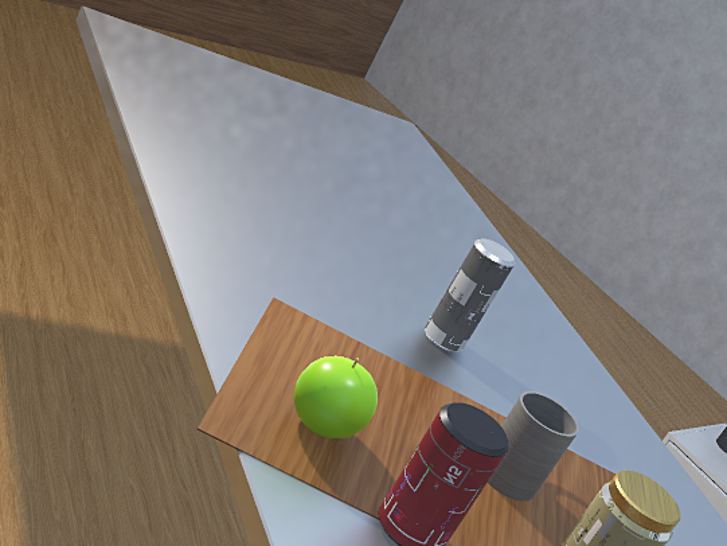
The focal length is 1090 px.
**Question:** Please tell me the depth of the mug at (532,444) as seen from the camera. Roughly is fine.
**Answer:** Approx. 104 centimetres

**Question:** Please tell me the depth of the can at (469,295) as seen from the camera. Roughly is fine.
**Answer:** Approx. 125 centimetres

**Question:** Please tell me the depth of the jar at (621,533) as seen from the camera. Roughly is fine.
**Answer:** Approx. 97 centimetres

**Question:** Please tell me the depth of point (687,538) as seen from the camera. Roughly is fine.
**Answer:** Approx. 117 centimetres

**Question:** Please tell me the depth of point (255,292) as seen from the camera. Roughly is fine.
**Answer:** Approx. 119 centimetres

**Question:** Please tell me the depth of point (26,309) as seen from the camera. Roughly is fine.
**Answer:** Approx. 246 centimetres

**Question:** Range to point (82,10)? Roughly is fine.
**Answer:** Approx. 171 centimetres

